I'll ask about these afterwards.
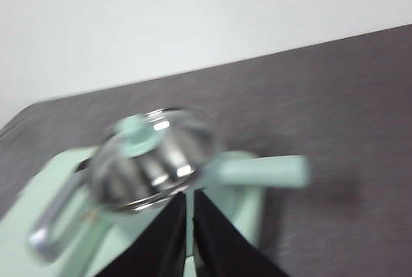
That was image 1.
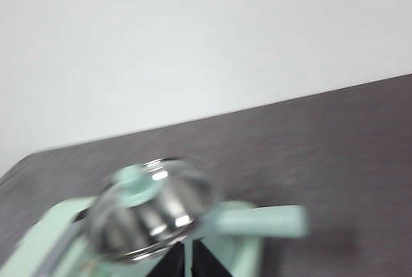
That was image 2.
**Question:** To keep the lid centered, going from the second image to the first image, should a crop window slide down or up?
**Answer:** up

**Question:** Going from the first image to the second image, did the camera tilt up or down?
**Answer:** up

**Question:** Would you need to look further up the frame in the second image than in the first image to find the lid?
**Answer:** no

